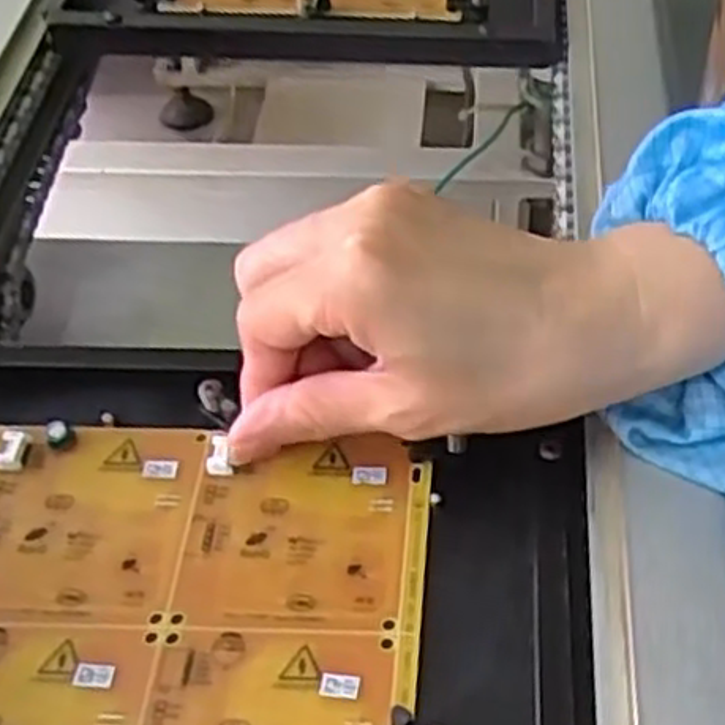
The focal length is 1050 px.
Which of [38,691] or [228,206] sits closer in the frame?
[38,691]

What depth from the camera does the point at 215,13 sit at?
51.1cm

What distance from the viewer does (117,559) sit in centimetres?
32.4

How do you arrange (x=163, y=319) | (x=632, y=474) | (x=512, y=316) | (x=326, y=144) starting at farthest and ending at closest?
(x=326, y=144)
(x=163, y=319)
(x=632, y=474)
(x=512, y=316)

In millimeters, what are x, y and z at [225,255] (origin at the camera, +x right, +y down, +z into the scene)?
(-70, -55, 559)

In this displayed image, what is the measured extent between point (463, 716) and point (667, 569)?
0.236 ft

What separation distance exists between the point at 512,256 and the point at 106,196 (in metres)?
0.658

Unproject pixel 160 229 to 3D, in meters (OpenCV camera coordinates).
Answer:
(-0.168, -0.111, 0.916)

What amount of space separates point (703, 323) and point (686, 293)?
10mm

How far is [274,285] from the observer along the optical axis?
0.309 meters

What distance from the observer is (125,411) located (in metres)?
0.359

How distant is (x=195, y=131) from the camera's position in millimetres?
902

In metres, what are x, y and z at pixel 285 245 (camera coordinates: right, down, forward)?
(-0.022, -0.034, 0.313)

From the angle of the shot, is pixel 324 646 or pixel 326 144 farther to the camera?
pixel 326 144

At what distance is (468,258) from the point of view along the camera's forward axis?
0.291 m

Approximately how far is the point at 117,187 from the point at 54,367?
0.555 m

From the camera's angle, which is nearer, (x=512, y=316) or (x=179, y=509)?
(x=512, y=316)

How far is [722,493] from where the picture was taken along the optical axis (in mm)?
307

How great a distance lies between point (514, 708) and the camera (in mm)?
278

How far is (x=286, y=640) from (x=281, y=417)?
0.214ft

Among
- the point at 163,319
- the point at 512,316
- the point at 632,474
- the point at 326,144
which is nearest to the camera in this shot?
the point at 512,316

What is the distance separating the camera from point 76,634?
1.007ft

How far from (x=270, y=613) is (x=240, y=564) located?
2.0cm
